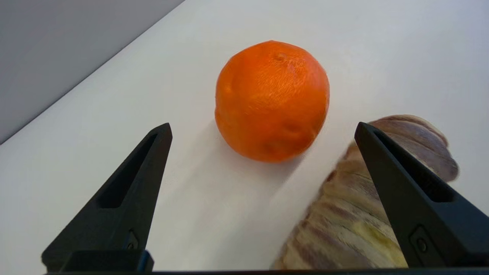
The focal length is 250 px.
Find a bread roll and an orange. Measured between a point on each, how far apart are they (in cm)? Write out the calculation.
Bread roll: pixel (366, 198), depth ~ 14.2 cm
Orange: pixel (272, 100), depth ~ 13.2 cm
Gap across the image ~ 7.9 cm
Depth gap = 14.2 - 13.2 = 1.0 cm
Straight-line distance = sqrt(gap across the image**2 + depth gap**2) = sqrt(7.9**2 + 1.0**2) = 8.0 cm
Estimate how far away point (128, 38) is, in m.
0.229
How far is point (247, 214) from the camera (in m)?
0.180
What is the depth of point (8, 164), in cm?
19.4
